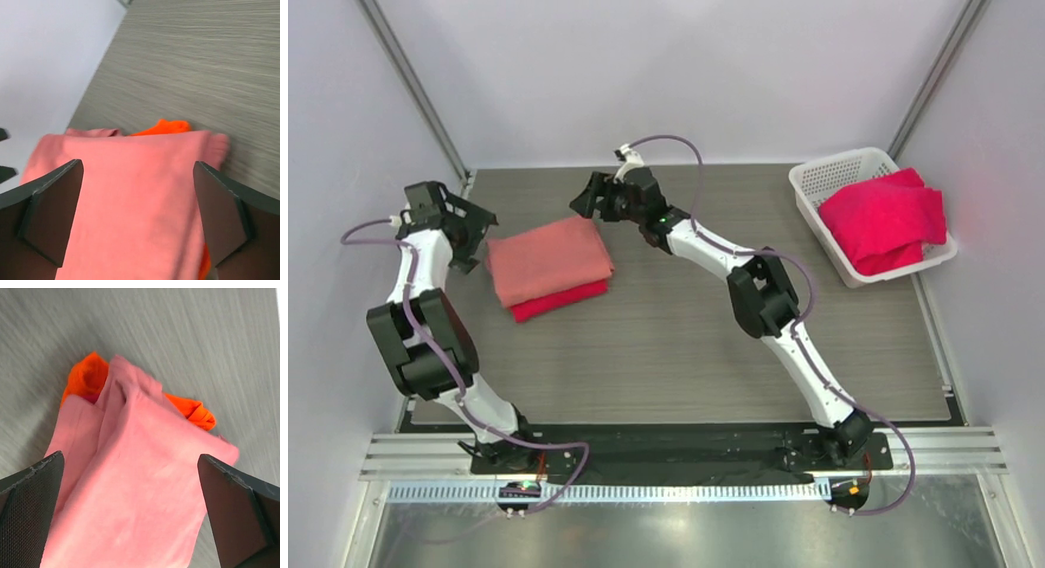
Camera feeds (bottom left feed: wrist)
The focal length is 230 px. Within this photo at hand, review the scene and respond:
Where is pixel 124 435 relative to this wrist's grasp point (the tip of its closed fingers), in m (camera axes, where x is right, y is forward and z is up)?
(-0.009, 0.051, 0.012)

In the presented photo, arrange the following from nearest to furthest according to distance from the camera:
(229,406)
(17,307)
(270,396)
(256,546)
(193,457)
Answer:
(256,546), (17,307), (193,457), (229,406), (270,396)

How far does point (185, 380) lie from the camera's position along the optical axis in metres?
0.314

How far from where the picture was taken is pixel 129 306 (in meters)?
0.241

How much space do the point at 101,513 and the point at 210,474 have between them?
12.2 centimetres

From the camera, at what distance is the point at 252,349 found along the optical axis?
36.2 centimetres

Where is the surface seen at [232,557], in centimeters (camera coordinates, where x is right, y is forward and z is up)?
(4.1, 9.9, -5.7)

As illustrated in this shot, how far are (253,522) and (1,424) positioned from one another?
0.222 metres

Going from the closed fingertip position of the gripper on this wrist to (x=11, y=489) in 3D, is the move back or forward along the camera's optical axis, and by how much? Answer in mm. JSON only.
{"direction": "back", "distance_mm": 64}

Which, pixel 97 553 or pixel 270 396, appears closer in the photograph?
pixel 97 553

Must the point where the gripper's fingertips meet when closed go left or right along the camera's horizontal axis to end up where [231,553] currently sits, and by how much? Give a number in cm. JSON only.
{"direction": "right", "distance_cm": 4.5}

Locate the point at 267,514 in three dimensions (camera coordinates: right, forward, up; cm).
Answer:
(4.1, 7.3, -2.8)

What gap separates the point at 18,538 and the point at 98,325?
20.5 centimetres

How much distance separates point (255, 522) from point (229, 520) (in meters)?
0.023

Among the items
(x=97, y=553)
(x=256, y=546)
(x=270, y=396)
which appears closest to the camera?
(x=256, y=546)

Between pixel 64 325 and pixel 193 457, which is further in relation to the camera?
pixel 193 457

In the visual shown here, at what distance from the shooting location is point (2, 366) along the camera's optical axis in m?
0.201

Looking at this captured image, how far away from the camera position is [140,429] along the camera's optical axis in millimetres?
216

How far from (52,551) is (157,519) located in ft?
0.419

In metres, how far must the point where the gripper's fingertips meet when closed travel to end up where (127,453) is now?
0.063

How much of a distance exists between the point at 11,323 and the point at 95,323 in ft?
0.252

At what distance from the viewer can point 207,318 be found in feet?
0.978

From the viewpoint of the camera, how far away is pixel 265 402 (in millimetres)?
431

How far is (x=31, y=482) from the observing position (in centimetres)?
10.0

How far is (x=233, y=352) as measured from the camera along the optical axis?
34.4 centimetres

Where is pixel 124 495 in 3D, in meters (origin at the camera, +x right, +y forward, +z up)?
(-0.015, 0.223, -0.066)

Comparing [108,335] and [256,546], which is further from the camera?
[108,335]
